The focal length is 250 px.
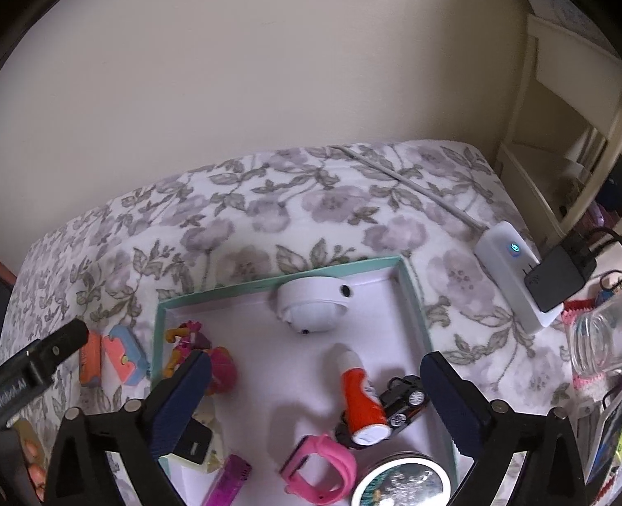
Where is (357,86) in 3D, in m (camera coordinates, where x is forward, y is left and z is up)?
(0.306, -0.066, 0.243)

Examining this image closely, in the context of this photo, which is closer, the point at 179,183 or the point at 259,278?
the point at 259,278

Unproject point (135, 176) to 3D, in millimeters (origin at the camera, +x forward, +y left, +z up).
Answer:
(385, 334, 156)

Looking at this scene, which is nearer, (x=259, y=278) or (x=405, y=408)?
(x=405, y=408)

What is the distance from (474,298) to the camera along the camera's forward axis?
20.0 cm

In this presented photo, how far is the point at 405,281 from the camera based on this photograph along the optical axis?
0.20 metres

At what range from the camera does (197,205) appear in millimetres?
322

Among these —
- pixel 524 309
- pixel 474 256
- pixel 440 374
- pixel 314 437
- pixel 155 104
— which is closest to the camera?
pixel 440 374

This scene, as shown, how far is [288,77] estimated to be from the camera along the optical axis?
0.29 meters

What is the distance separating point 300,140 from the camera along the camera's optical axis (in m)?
0.37

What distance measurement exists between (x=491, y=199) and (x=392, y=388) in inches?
10.68

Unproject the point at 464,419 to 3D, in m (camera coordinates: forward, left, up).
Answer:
(0.057, -0.050, -0.052)

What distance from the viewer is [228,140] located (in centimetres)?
36.1

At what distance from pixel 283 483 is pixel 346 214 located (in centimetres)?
26.6

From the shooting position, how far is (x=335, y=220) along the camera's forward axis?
0.27 meters

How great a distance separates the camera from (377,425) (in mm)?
109

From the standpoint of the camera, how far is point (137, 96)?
10.77 inches

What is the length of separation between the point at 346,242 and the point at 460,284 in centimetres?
12.3

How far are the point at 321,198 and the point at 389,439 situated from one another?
0.25 meters

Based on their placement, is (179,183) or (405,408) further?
(179,183)

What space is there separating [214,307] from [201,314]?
0.02m

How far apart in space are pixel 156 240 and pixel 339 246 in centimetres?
24.3

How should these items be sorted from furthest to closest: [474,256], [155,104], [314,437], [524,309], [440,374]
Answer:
[155,104], [474,256], [524,309], [314,437], [440,374]
